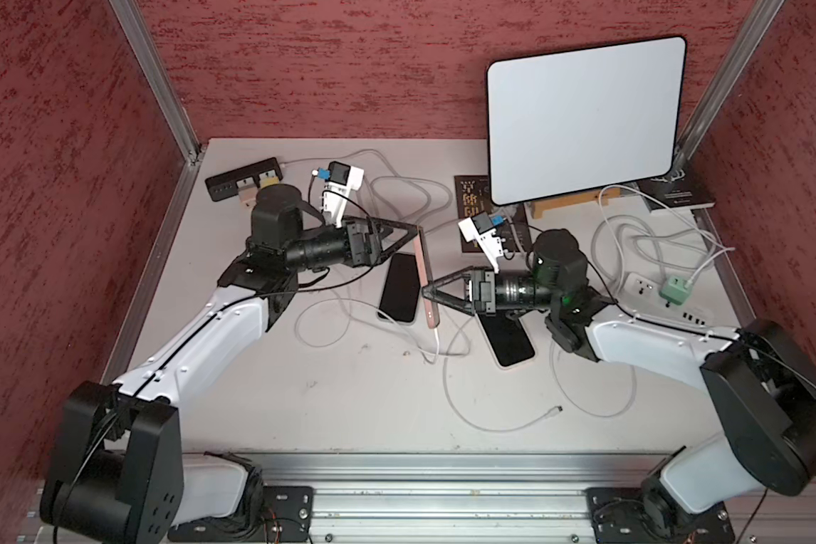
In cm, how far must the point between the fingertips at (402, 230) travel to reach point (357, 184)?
10.3
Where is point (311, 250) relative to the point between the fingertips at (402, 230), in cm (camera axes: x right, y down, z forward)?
-12.0, 2.1, -8.3
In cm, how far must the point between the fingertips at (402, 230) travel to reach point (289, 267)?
18.8
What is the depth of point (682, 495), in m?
0.63
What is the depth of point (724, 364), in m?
0.47
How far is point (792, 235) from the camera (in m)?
0.92
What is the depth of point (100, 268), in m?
0.92
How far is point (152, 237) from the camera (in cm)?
111.2
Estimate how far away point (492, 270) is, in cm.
70.7
